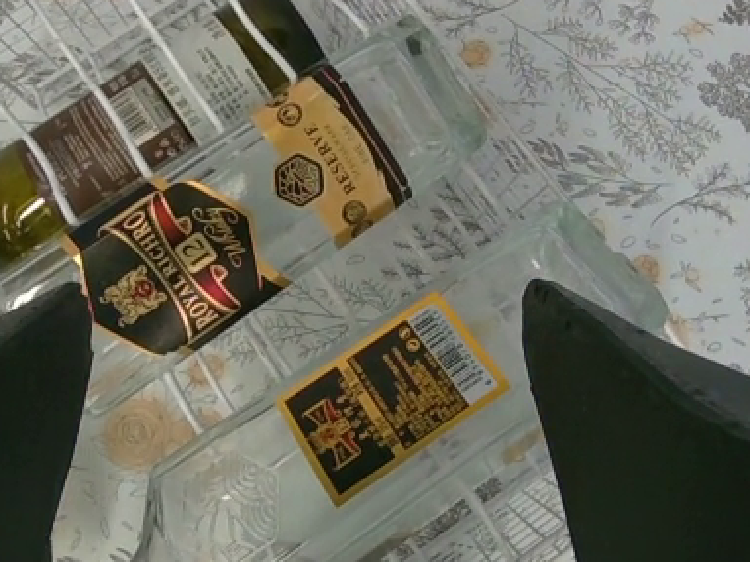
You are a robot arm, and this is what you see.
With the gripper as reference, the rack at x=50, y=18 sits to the left.
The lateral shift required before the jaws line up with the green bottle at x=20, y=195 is 6 inches to the left.
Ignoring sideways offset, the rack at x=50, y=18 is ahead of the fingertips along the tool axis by 14 inches.
